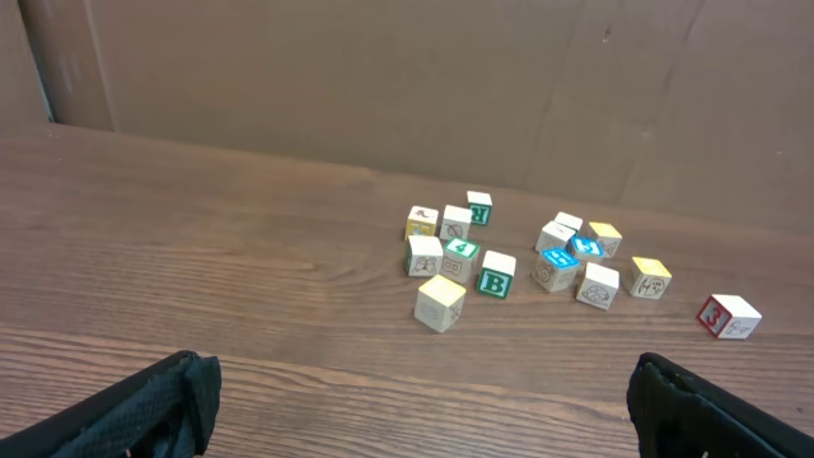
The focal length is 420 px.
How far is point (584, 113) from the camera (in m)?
0.572
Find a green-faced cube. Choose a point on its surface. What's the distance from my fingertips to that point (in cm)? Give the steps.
Where the fingertips would meet: at (404, 376), depth ≈ 9.5 cm
Green-faced cube: at (496, 277), depth ≈ 38.4 cm
Forward = object depth - fingertip depth = 38.4 - 9.5 = 28.9 cm
Right of the fingertips ≈ 8.3 cm
Down from the fingertips ≈ 1.1 cm
Total distance = √(forward² + right² + down²) = √(28.9² + 8.3² + 1.1²) = 30.1 cm
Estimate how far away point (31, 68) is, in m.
0.604
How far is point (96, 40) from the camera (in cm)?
58.5
